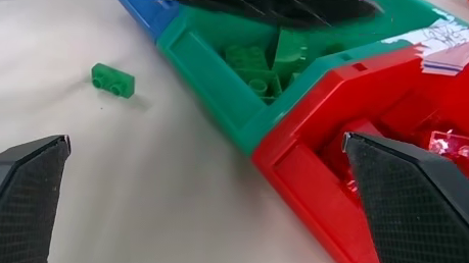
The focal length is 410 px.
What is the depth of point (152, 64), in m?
0.326
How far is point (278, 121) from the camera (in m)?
0.225
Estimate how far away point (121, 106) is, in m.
0.287
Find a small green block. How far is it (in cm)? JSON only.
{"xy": [109, 80], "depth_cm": 29.2}
